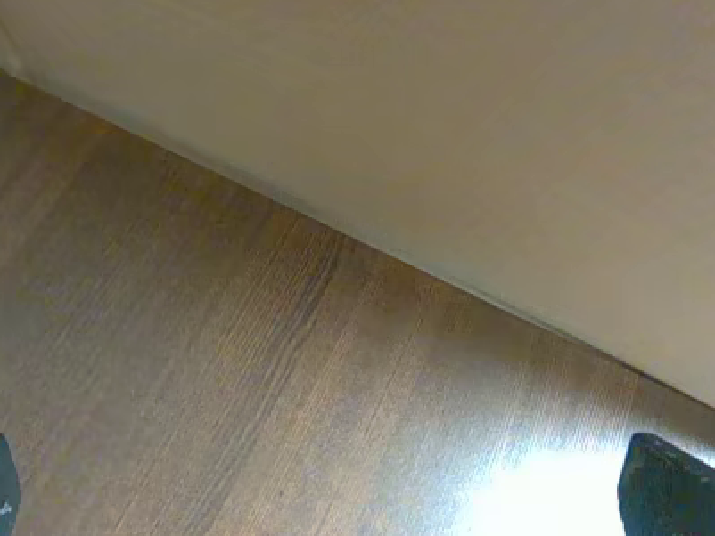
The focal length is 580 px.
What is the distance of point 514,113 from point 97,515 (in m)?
0.419

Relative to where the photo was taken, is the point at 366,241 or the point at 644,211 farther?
the point at 366,241

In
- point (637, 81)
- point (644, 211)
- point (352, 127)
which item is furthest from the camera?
point (352, 127)

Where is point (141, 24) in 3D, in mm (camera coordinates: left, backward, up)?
(158, -409, 179)

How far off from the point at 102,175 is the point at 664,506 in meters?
0.562

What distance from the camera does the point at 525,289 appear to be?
1.649ft

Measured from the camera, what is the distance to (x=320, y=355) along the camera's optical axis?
0.511 metres

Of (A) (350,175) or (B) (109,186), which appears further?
(B) (109,186)

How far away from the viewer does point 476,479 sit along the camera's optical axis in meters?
0.493

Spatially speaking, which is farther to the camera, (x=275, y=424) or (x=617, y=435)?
(x=617, y=435)

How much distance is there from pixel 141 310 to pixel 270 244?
13.0cm

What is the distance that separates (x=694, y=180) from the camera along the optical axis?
0.321 metres

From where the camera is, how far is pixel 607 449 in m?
0.519

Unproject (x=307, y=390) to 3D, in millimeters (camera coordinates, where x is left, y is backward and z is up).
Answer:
(44, -499, -105)

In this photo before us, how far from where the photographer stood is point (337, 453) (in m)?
0.484

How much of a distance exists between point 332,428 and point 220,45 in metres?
0.314

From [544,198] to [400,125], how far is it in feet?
0.350

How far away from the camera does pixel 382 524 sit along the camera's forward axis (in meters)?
0.469

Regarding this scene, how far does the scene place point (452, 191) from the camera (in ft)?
1.394

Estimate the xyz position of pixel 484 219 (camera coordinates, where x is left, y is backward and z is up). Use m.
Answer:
(-0.094, -0.441, 0.037)

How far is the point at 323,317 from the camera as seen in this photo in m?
0.524

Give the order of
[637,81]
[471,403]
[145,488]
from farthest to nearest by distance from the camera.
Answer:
[471,403], [145,488], [637,81]

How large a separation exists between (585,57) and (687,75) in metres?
0.045
